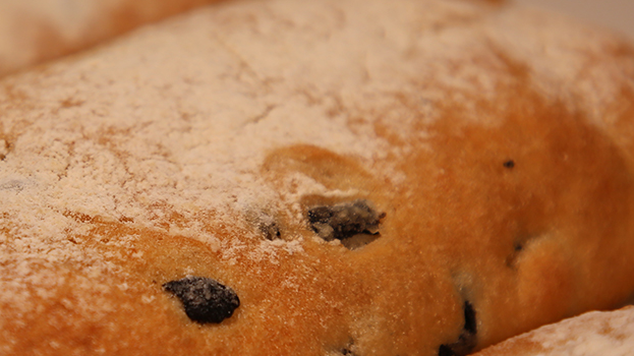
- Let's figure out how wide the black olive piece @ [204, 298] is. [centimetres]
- Approximately 0.7 centimetres.
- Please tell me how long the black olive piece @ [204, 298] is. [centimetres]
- Approximately 1.2 centimetres.
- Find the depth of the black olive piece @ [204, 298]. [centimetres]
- Approximately 24.9 centimetres.
